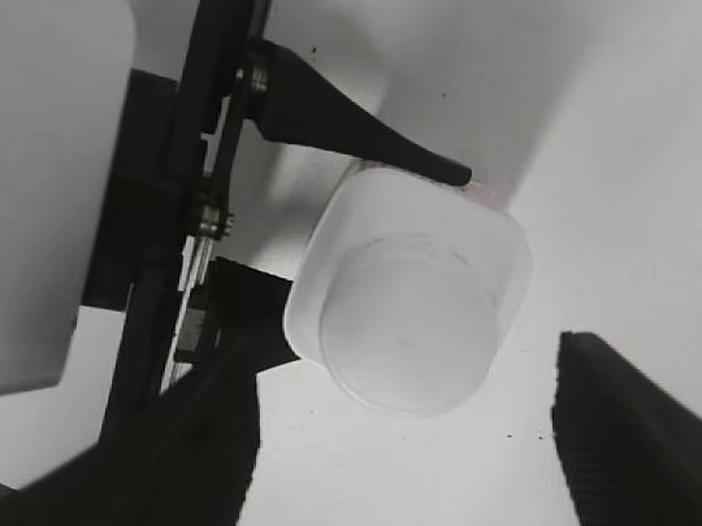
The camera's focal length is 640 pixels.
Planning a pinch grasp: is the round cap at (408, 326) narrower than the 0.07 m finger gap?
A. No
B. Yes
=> B
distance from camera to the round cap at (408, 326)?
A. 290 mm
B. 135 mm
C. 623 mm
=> B
